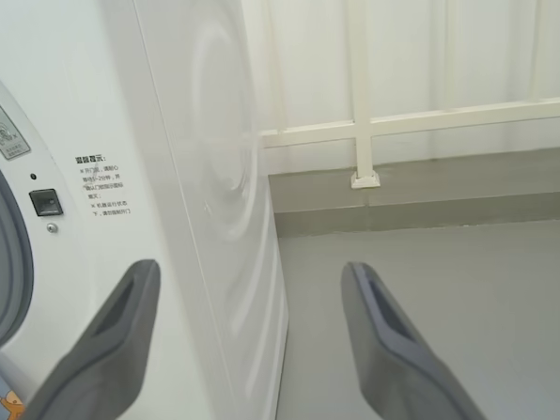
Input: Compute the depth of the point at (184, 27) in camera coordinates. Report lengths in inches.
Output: Approximately 16.0 inches.
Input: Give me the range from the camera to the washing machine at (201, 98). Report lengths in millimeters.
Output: Approximately 444 millimeters.
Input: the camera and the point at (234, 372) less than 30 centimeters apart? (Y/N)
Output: N.
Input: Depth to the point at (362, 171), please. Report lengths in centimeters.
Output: Approximately 129.0 centimeters.
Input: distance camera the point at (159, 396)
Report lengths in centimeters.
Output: Approximately 40.0 centimeters.
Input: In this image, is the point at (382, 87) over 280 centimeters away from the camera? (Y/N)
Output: N.
